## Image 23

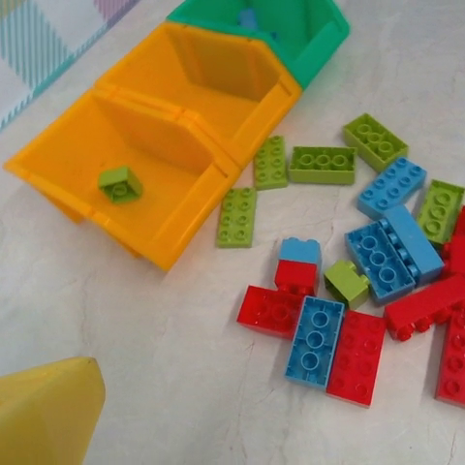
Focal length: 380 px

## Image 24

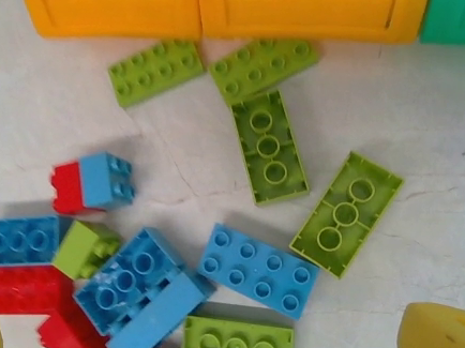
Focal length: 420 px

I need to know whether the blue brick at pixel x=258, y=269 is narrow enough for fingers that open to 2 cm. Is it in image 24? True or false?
false
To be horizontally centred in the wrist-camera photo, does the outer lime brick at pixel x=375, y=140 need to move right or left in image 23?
left
